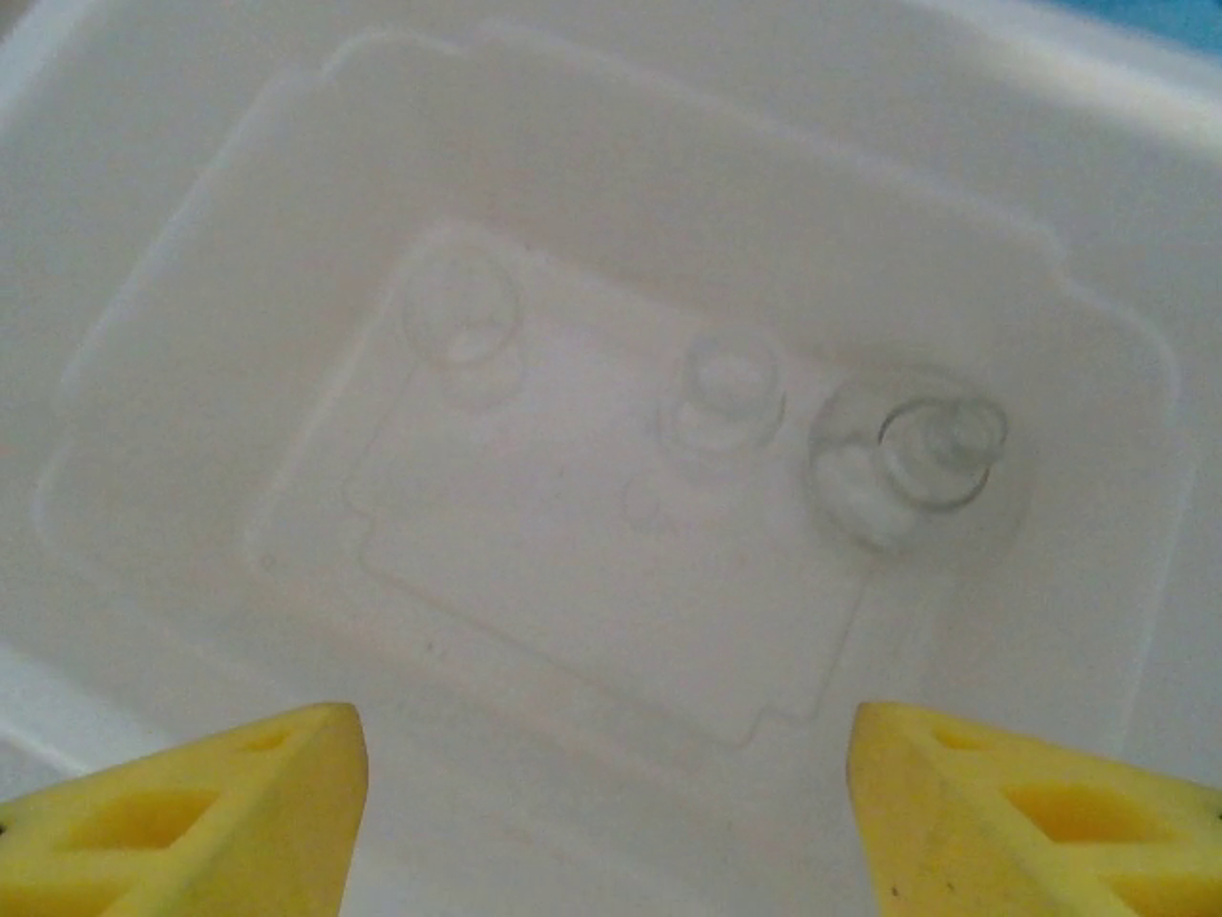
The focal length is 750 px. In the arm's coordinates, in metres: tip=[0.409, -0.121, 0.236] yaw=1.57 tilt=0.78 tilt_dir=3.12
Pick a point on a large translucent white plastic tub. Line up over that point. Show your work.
Large translucent white plastic tub: pixel (608, 669)
Going straight down, the gripper lands at: (593, 723)
Error right in the image ≈ 0.006 m
Error up in the image ≈ 0.020 m
Image right, in the arm's axes = (cos(yaw), sin(yaw)) = (cos(1.57), sin(1.57)) = (0.001, 1.000)
Image up, in the arm's axes = (-sin(yaw), cos(yaw)) = (-1.000, 0.001)
Move = error right × image right + error up × image up = 0.006 × (0.001, 1.000) + 0.020 × (-1.000, 0.001) = (-0.020, 0.006) m
Target = tip + move = (0.409, -0.121) + (-0.020, 0.006) = (0.389, -0.115) m
Distance to move = √((-0.020)² + 0.006²) = 0.021 m
Lined up to begin with (within 0.02 m)? 0.021 ≥ 0.02, so no
